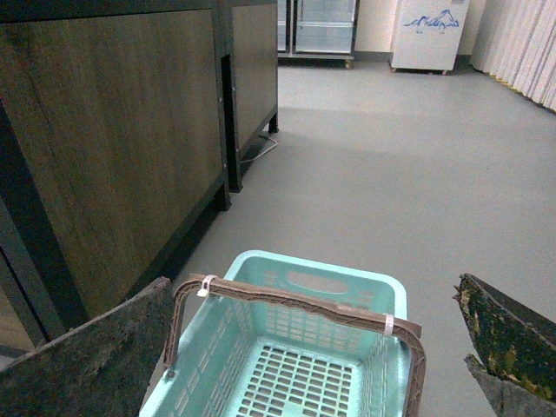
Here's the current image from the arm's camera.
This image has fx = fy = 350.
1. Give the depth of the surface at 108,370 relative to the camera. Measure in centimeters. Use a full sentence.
Looking through the camera, the surface at 108,370 is about 7.0 centimeters away.
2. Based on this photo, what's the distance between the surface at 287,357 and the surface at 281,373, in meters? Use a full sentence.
The straight-line distance between the surface at 287,357 and the surface at 281,373 is 0.034 meters.
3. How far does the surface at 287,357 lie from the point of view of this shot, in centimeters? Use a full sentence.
The distance from the camera to the surface at 287,357 is 64.9 centimeters.
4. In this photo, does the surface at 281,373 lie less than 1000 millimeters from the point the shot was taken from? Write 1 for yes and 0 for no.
1
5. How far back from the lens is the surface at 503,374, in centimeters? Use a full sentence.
The surface at 503,374 sits 8.2 centimeters from the camera.
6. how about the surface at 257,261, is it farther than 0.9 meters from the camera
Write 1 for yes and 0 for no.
0
